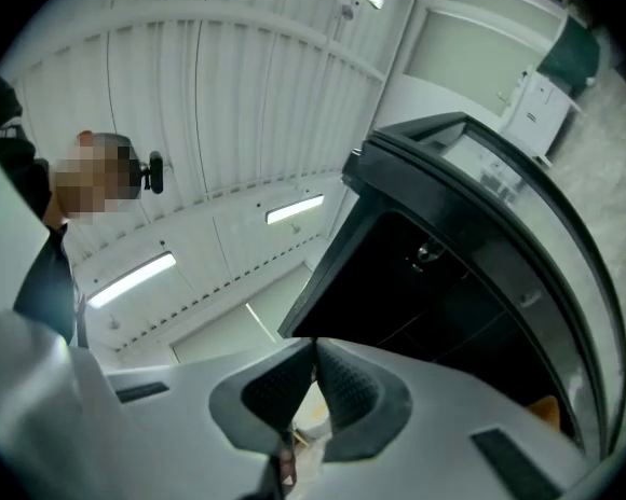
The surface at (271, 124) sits 64.2 in from the camera.
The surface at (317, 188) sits 119.7 in from the camera.
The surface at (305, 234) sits 157.6 in from the camera.
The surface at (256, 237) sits 109.9 in from the camera.
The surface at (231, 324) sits 111.0 in from the camera.
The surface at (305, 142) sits 84.9 in from the camera.
